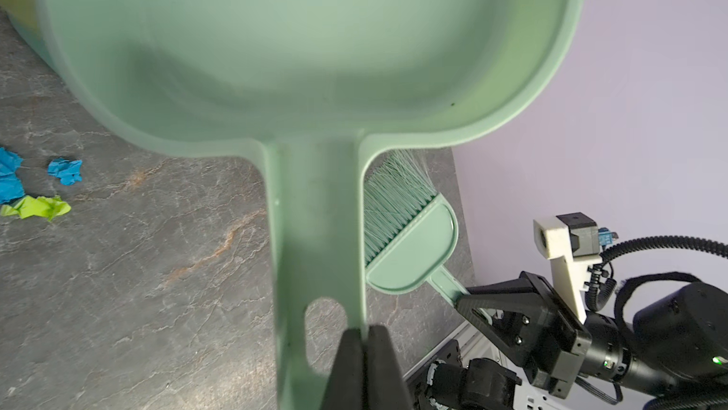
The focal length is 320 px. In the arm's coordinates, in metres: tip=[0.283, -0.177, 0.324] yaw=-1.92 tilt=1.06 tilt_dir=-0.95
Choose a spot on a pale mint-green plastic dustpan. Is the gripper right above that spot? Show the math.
Pale mint-green plastic dustpan: pixel (300, 28)
Going straight down, the gripper lands at: (118, 308)
Error right in the image ≈ -0.023 m (measured parallel to the ground, though from here the point appears right of the landing spot)
Error up in the image ≈ 0.097 m
Image right, in the arm's axes = (cos(yaw), sin(yaw)) = (cos(-1.92), sin(-1.92)) = (-0.342, -0.940)
Image up, in the arm's axes = (-sin(yaw), cos(yaw)) = (0.940, -0.342)
Move = error right × image right + error up × image up = -0.023 × (-0.342, -0.940) + 0.097 × (0.940, -0.342) = (0.099, -0.012) m
New position = tip + move = (0.283, -0.177) + (0.099, -0.012) = (0.382, -0.189) m
Distance to move = √(0.099² + (-0.012)²) = 0.100 m
Lined up (within 0.02 m)? 0.100 ≥ 0.02, so no
